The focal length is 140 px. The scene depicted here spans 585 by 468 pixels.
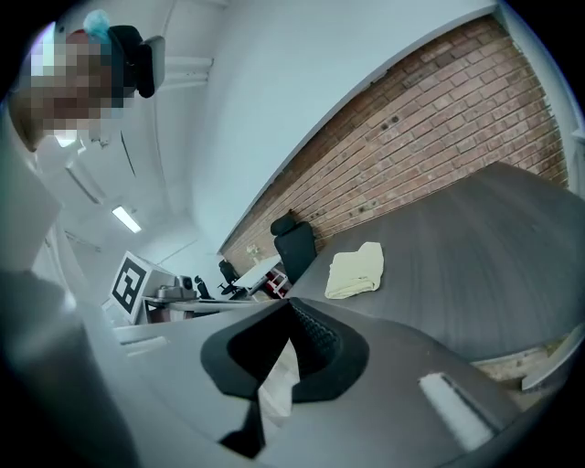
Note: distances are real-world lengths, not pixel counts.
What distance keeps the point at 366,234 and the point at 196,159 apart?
2.475 m

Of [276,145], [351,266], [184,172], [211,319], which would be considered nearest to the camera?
[211,319]

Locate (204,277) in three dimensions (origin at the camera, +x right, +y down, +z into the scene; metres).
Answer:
(-2.456, 1.339, 3.437)

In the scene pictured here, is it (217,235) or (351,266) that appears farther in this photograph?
(217,235)

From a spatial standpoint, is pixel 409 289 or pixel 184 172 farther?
pixel 184 172

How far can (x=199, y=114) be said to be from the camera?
1.202m

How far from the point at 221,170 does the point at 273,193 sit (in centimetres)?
75.2

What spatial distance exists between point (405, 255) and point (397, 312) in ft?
0.716

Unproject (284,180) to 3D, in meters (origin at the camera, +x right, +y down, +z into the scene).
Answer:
(-0.054, -0.439, 1.173)

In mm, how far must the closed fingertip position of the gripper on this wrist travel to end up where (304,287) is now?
592

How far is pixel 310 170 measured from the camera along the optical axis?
97.9 centimetres

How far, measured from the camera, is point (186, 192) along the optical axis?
2949 mm

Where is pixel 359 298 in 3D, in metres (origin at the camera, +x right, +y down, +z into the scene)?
(0.213, 0.211, 0.375)

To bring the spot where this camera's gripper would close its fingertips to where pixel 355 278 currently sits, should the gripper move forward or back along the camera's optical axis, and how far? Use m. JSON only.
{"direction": "forward", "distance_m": 0.346}

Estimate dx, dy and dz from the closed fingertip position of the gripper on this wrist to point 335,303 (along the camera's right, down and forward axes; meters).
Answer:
(0.159, 0.195, 0.314)

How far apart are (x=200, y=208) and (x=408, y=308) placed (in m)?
3.424

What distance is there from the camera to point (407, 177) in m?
0.608

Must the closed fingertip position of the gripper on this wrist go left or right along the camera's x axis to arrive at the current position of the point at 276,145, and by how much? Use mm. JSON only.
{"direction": "left", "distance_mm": 94}

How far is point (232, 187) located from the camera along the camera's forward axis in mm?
1501

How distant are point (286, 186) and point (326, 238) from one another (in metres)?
0.582

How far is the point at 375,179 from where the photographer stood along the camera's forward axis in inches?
28.85

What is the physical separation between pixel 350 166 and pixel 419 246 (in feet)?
2.053

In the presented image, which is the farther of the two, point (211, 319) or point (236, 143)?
point (236, 143)

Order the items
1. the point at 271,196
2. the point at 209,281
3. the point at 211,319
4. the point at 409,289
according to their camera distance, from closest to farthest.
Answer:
the point at 211,319, the point at 409,289, the point at 271,196, the point at 209,281

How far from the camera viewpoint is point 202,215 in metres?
2.855

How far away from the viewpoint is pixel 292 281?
1322mm

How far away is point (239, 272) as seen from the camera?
3727 millimetres
